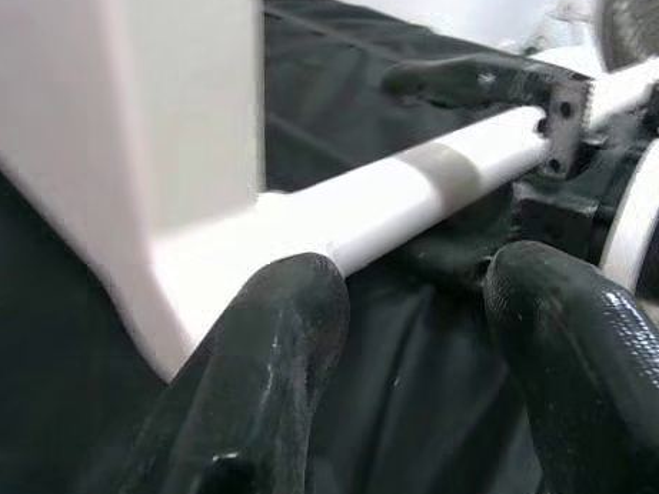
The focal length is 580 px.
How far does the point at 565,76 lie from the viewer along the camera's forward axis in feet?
0.588

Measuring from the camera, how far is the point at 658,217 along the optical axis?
0.588 feet

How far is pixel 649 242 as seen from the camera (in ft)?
0.591

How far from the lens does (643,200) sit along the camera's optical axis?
181 millimetres

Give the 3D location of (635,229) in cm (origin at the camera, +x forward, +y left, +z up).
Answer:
(18.0, -9.9, 0.6)

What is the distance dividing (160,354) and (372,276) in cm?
8.0

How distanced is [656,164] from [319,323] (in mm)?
153

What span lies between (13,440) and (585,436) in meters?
0.147

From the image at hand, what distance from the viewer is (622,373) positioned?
5.9 cm

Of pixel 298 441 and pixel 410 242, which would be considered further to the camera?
pixel 410 242

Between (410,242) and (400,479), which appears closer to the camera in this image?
(400,479)

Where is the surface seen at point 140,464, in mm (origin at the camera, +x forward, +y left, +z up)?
(59, 19, -22)

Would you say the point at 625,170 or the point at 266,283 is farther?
the point at 625,170

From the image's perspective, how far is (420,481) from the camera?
164 mm

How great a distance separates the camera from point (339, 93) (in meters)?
0.384

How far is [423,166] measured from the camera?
0.762 feet

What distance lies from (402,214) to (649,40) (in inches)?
15.33

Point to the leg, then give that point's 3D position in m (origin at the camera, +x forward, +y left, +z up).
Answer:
(433, 179), at (0.230, -0.042, 0.027)
